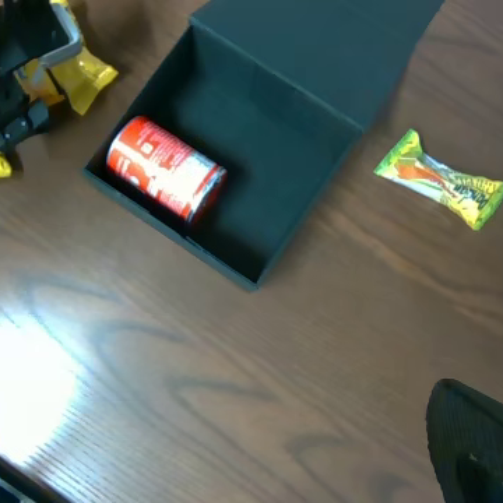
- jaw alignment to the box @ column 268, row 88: 6cm to the right, 3cm up.
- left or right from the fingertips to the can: Left.
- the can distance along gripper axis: 35cm.
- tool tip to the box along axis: 41cm.
